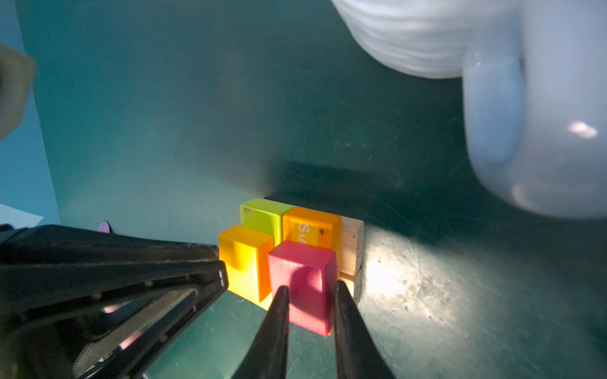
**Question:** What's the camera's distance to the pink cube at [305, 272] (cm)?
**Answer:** about 8.8 centimetres

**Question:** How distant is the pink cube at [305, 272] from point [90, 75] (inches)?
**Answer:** about 14.1 inches

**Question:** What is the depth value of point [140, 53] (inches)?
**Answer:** about 8.0 inches

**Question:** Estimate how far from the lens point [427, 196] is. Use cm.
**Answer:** about 10.2 centimetres

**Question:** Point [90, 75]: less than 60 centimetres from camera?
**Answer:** yes

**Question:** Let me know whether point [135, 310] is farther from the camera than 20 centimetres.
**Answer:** no

